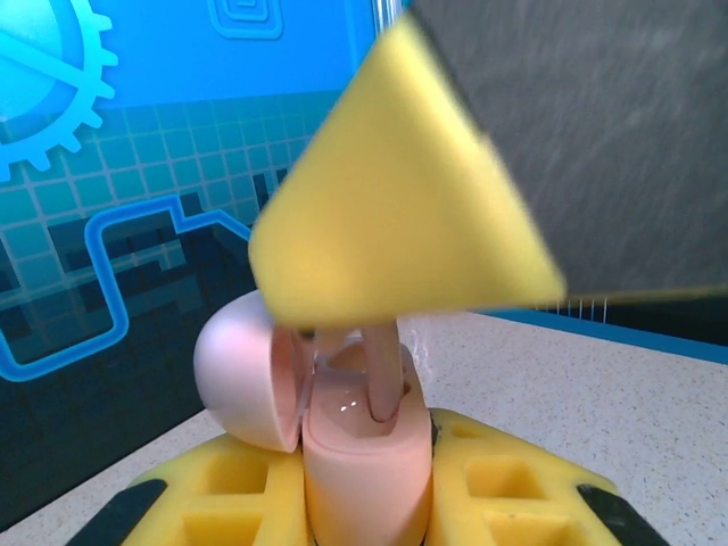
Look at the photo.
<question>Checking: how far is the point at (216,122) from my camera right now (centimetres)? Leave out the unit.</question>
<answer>58.8</answer>
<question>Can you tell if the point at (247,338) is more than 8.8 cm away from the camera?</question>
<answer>No</answer>
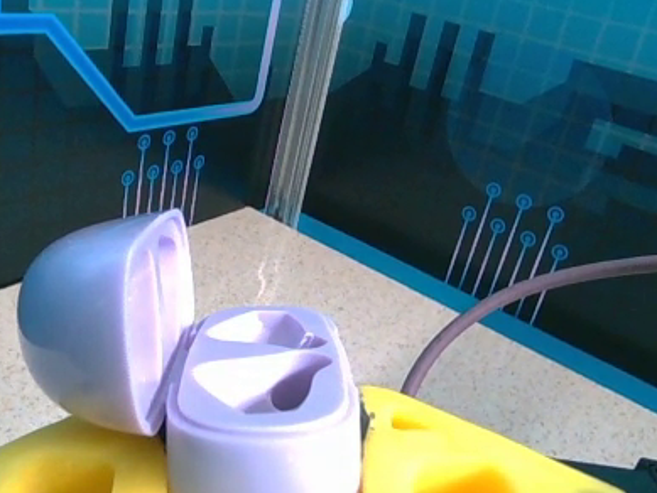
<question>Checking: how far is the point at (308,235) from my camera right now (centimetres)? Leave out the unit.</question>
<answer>93.6</answer>
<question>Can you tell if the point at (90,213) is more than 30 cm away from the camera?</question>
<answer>Yes</answer>
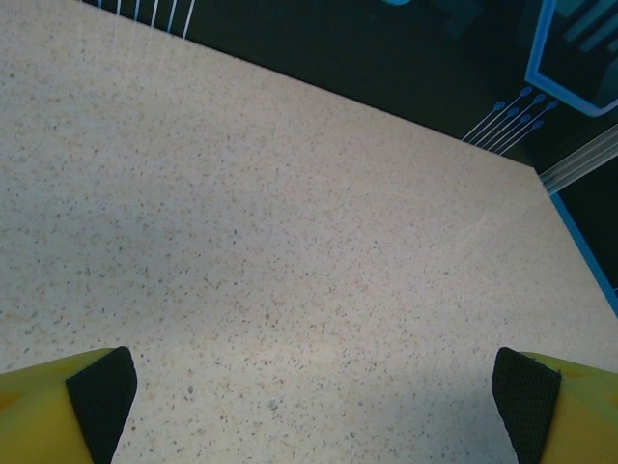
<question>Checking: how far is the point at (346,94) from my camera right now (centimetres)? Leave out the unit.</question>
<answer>57.1</answer>
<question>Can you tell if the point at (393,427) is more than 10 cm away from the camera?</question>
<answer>Yes</answer>
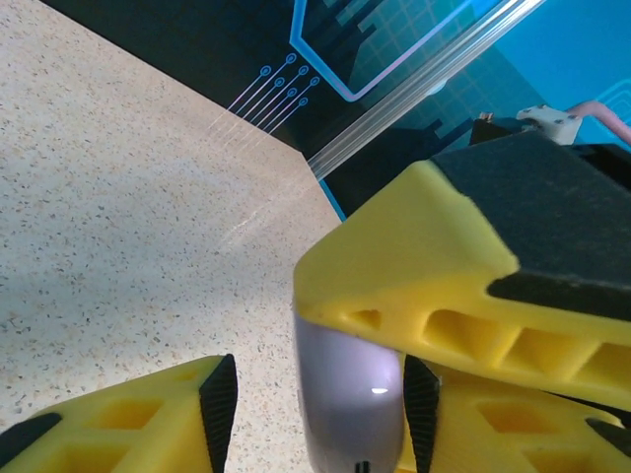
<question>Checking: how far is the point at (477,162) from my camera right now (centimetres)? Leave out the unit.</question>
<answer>8.1</answer>
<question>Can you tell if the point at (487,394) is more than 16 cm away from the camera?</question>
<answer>No</answer>
